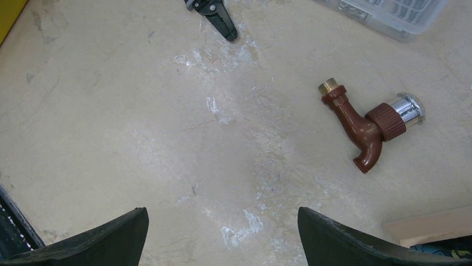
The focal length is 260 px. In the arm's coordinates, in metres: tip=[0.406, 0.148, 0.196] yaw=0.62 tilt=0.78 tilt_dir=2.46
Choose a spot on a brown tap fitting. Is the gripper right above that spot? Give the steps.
Brown tap fitting: pixel (366, 124)
Going straight down, the gripper lands at: (259, 175)
Gap right in the image ≈ 0.118 m
Gap up in the image ≈ 0.058 m
Image right, in the arm's axes = (cos(yaw), sin(yaw)) = (cos(0.62), sin(0.62)) = (0.814, 0.581)
Image up, in the arm's axes = (-sin(yaw), cos(yaw)) = (-0.581, 0.814)
Move = gap right · image right + gap up · image up = 0.118 · (0.814, 0.581) + 0.058 · (-0.581, 0.814) = (0.062, 0.116) m
New position = tip + move = (0.406, 0.148) + (0.062, 0.116) = (0.468, 0.264) m
Length of the move = √(0.062² + 0.116²) = 0.132 m
Lined up (within 0.02 m)? 0.132 ≥ 0.02, so no
